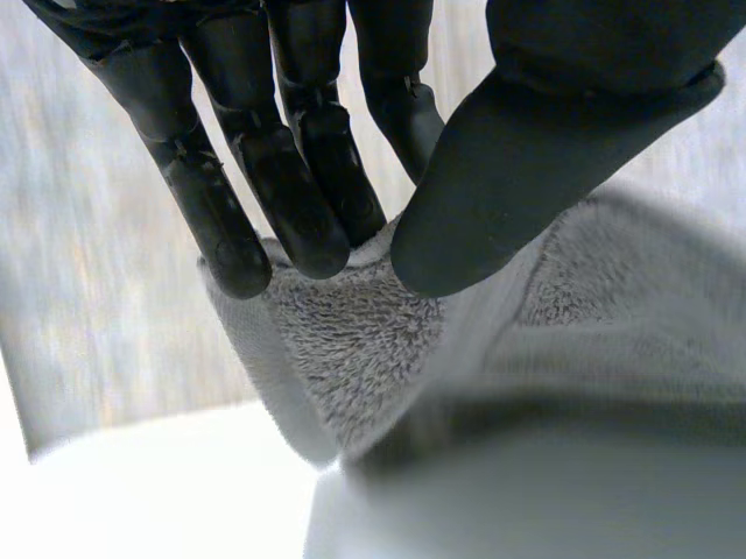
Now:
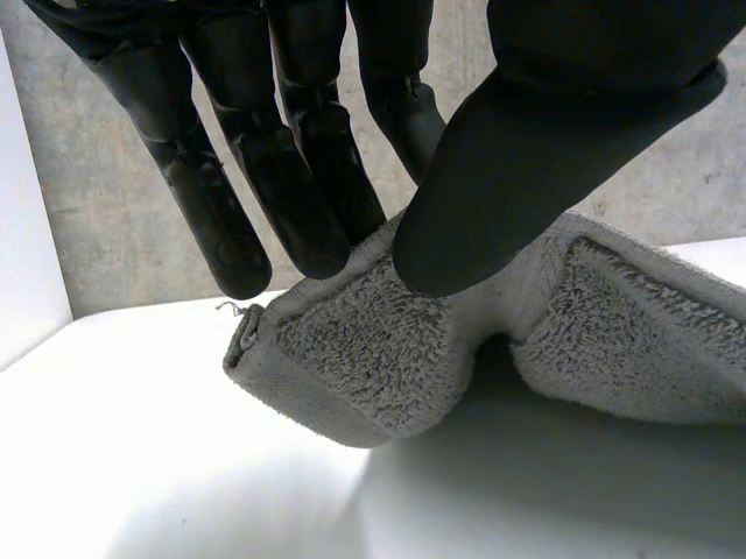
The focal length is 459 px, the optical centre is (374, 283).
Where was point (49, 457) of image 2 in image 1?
out of view
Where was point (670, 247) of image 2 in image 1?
hidden
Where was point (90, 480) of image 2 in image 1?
out of view
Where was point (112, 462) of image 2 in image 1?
out of view
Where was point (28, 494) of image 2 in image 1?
out of view
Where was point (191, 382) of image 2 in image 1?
out of view
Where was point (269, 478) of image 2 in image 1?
out of view
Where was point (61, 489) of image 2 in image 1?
out of view
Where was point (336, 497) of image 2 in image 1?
out of view
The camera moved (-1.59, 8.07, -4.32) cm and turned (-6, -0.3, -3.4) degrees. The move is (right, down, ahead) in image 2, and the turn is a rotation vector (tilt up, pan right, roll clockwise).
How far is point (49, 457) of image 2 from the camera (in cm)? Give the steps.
Same point in image 1: out of view, so can't triangulate
Depth ≈ 28.6 cm
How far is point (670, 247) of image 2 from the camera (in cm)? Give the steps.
Same point in image 1: hidden, so can't triangulate
Depth ≈ 74.6 cm
